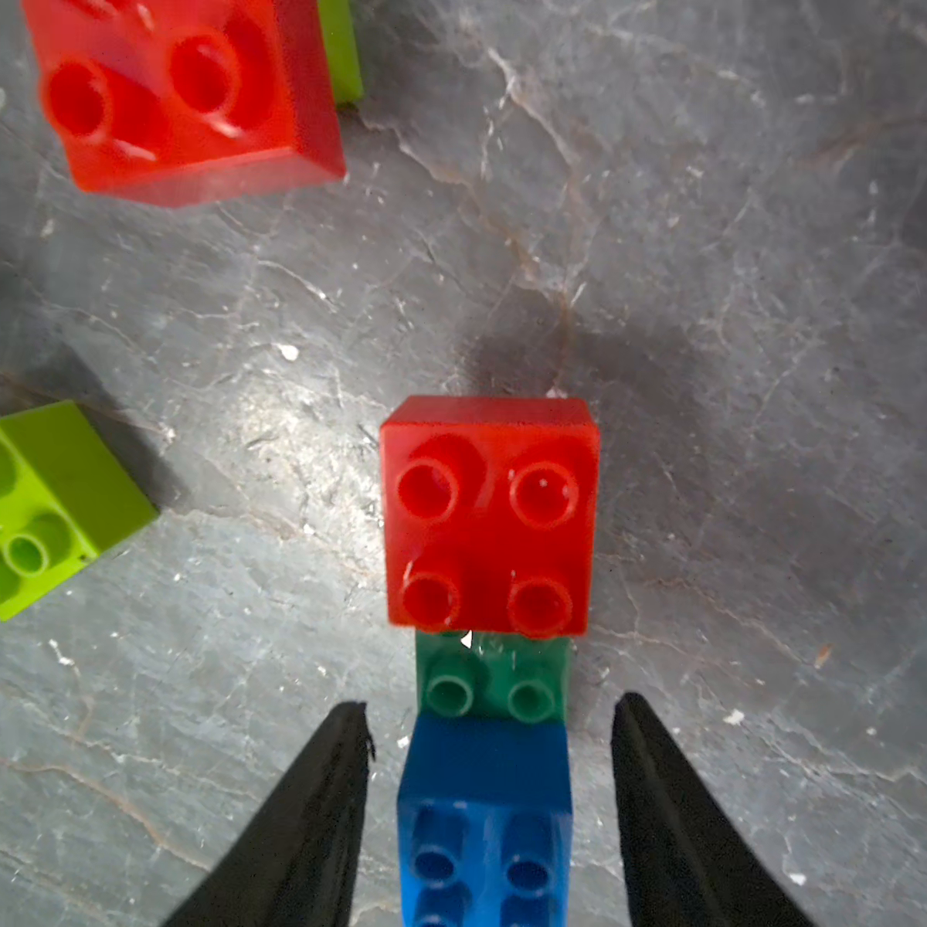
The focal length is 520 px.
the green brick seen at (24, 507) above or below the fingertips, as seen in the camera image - Above
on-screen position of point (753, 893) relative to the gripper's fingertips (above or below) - Below
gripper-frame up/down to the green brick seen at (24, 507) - 0.03 m up
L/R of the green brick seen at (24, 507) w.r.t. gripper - Left
